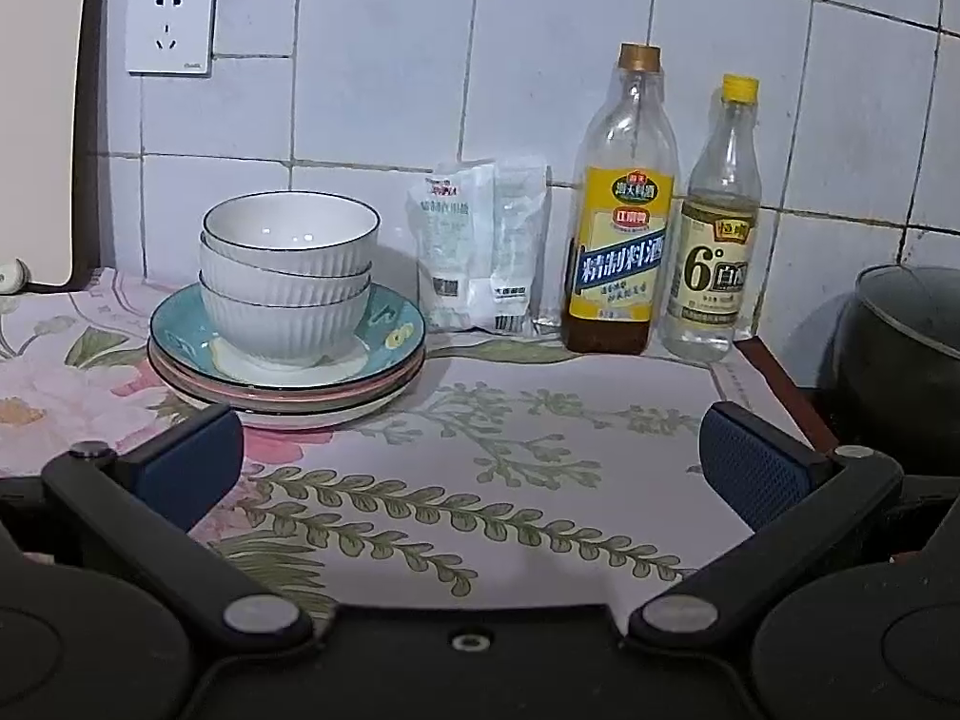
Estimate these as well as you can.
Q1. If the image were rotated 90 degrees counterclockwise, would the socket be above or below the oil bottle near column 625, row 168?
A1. below

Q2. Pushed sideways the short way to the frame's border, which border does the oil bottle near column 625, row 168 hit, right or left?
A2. right

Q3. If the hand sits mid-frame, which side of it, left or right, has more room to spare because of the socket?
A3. right

